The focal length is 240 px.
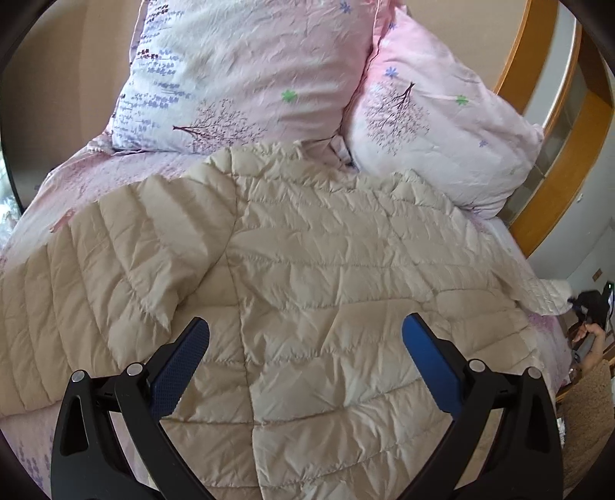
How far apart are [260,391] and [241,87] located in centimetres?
35.8

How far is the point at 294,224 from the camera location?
25.1 centimetres

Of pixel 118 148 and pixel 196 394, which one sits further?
pixel 118 148

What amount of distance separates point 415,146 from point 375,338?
1.156 feet

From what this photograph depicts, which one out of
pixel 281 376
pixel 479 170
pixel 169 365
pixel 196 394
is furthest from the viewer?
pixel 479 170

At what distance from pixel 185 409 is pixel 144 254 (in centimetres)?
12.1

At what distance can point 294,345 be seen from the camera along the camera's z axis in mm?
164

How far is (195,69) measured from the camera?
239 mm

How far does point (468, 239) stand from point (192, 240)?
0.43 meters

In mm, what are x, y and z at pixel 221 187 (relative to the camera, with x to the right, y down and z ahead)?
(-95, -72, 249)

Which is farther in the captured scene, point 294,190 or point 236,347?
point 294,190

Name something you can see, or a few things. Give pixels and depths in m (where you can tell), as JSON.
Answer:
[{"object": "big pillow", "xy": [237, 69], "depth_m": 0.255}, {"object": "pink bed cover", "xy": [65, 181]}, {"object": "smaller pillow", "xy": [442, 134], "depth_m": 0.343}, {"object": "puffy cream jacket", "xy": [327, 269], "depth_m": 0.222}]

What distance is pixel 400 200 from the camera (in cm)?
35.2

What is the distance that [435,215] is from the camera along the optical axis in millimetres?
371

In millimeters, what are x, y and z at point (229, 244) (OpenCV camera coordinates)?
(-69, -7, 206)

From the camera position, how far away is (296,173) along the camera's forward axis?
0.30m

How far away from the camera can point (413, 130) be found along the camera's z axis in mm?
350

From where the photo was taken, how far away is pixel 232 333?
15.7 centimetres
